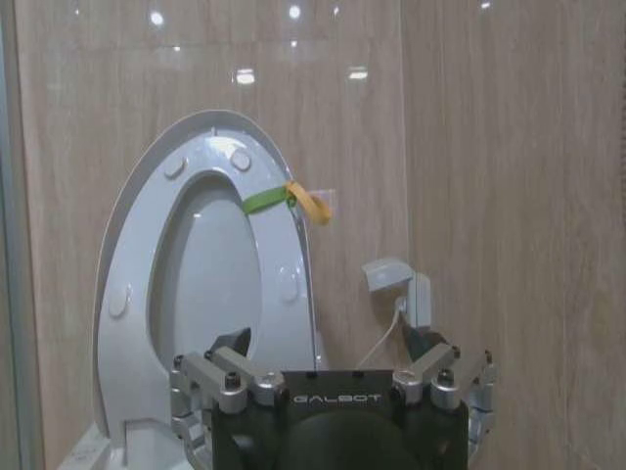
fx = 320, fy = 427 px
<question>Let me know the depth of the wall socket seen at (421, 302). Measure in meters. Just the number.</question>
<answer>0.797</answer>
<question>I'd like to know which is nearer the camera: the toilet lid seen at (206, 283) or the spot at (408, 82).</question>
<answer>toilet lid seen at (206, 283)</answer>
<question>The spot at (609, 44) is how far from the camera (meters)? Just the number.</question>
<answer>0.320</answer>
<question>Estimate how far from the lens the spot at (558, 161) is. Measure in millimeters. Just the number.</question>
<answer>385</answer>
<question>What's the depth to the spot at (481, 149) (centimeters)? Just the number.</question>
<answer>54.3</answer>
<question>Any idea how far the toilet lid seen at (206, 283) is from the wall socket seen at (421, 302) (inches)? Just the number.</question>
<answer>20.3</answer>
